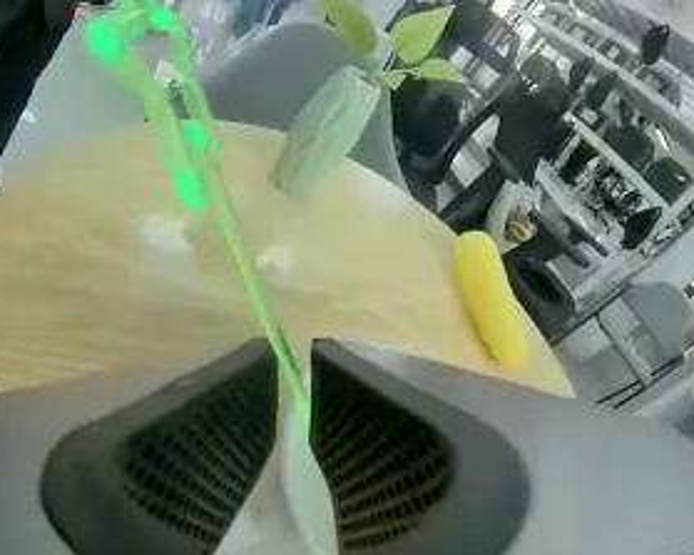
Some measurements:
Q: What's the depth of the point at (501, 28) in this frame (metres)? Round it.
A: around 1.30 m
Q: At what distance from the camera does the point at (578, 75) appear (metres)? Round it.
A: around 2.08 m
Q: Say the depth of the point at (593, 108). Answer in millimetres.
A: around 2064 mm
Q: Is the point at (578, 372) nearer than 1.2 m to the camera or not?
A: no
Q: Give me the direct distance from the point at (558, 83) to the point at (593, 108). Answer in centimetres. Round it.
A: around 113 cm
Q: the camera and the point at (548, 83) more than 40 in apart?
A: yes
